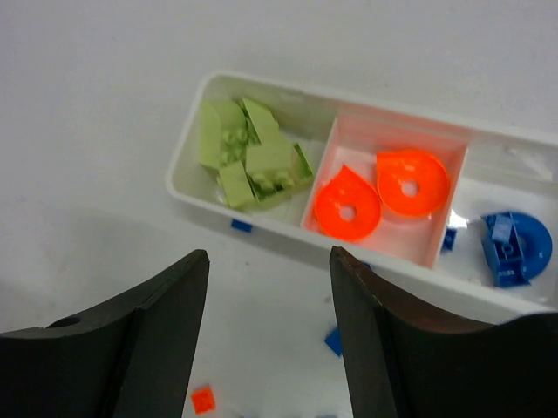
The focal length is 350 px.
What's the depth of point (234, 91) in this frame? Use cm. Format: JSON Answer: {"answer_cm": 26.0}
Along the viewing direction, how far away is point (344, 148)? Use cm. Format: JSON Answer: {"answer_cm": 27.1}
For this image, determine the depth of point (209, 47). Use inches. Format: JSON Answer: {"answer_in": 12.8}
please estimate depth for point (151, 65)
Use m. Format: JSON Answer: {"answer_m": 0.340}
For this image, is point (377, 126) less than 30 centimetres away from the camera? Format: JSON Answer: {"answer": true}
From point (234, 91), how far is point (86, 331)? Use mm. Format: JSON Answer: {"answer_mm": 226}
